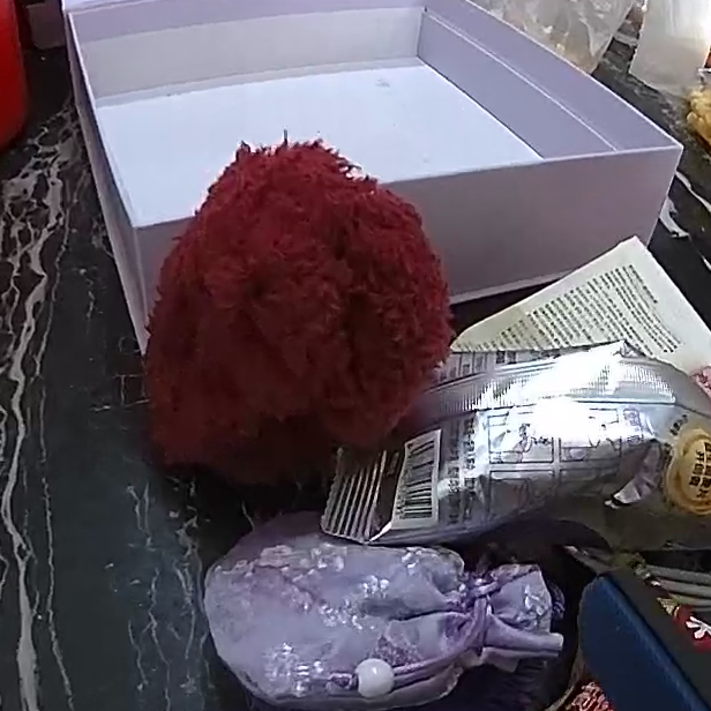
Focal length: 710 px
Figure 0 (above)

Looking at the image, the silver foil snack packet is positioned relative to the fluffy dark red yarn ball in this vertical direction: down.
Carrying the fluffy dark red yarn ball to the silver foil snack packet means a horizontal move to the right in the frame.
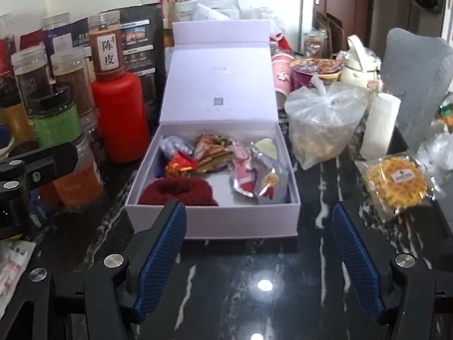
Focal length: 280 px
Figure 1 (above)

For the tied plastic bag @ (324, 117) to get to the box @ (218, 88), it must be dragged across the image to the left.
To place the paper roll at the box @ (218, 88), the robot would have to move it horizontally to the left in the image.
